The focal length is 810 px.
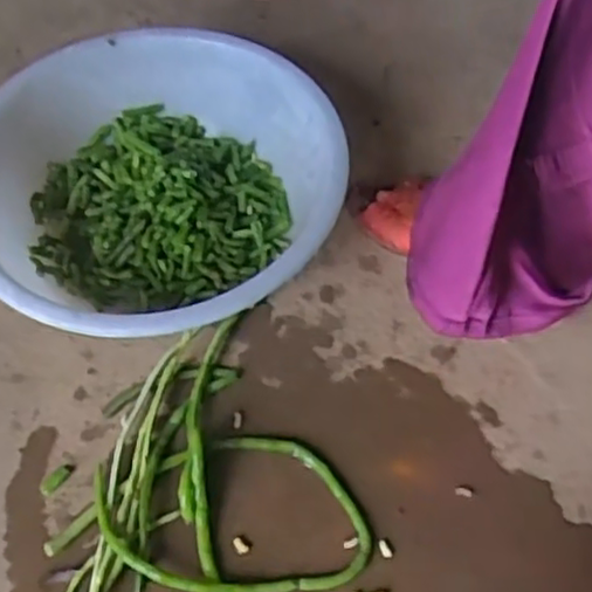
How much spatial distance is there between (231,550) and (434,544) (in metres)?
0.157

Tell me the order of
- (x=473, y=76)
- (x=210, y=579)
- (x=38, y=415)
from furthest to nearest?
(x=473, y=76)
(x=38, y=415)
(x=210, y=579)

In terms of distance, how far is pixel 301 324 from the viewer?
2.449 feet

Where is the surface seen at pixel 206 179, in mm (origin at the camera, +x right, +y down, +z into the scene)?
(-89, -116, 802)

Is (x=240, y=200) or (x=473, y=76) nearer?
(x=240, y=200)

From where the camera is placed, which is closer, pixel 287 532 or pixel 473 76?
pixel 287 532

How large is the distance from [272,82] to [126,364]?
0.311 metres

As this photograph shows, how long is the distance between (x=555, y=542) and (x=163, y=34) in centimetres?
59.2

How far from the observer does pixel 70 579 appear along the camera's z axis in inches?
24.21

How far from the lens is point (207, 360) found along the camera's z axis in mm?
717

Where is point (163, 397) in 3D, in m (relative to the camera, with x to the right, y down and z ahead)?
(-0.114, 0.087, 0.699)

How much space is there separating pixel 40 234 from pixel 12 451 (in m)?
0.213

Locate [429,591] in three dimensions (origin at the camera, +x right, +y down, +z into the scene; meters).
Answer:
(0.101, 0.222, 0.614)

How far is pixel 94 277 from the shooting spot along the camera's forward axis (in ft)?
2.478

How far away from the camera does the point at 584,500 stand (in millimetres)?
653

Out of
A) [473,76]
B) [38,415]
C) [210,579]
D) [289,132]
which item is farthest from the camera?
[473,76]

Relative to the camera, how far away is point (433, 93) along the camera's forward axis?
2.989ft

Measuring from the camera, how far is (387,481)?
662mm

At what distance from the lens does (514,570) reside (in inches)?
24.60

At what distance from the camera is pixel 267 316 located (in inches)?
29.49

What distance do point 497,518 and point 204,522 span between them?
0.232m

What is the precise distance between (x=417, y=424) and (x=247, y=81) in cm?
38.2

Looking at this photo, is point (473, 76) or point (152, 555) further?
point (473, 76)
